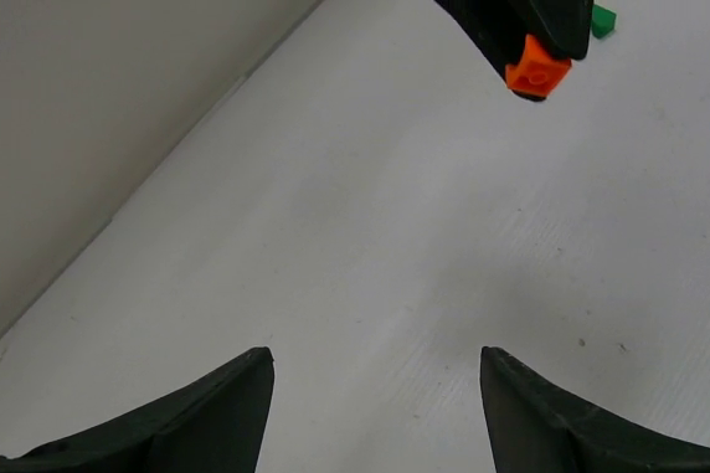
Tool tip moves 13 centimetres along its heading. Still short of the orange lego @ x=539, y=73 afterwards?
No.
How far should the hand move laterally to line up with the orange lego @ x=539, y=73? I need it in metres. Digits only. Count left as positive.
-0.054
